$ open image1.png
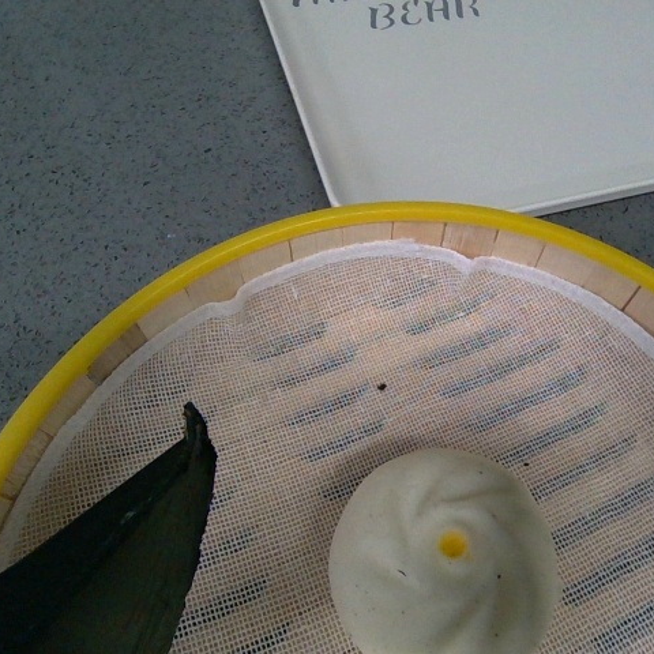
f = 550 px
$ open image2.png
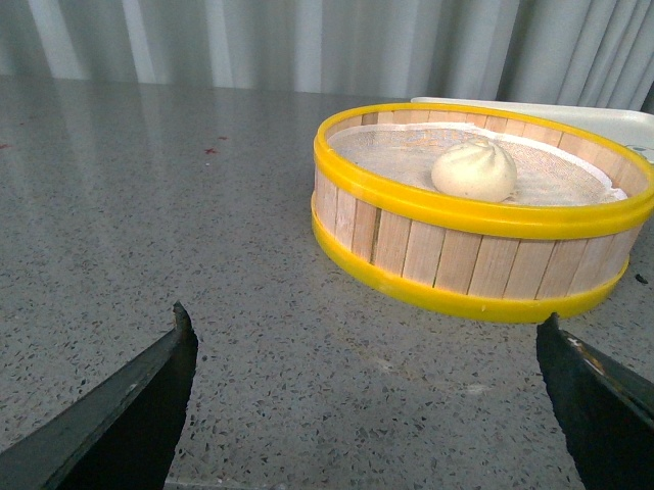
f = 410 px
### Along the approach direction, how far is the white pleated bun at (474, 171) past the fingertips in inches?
Approximately 7.2 in.

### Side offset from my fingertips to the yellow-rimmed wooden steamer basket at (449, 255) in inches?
Right 2.1 in.

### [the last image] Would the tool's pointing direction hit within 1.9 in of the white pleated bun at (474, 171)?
No.

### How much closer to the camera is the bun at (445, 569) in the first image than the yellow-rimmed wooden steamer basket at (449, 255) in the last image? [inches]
3.5 in.

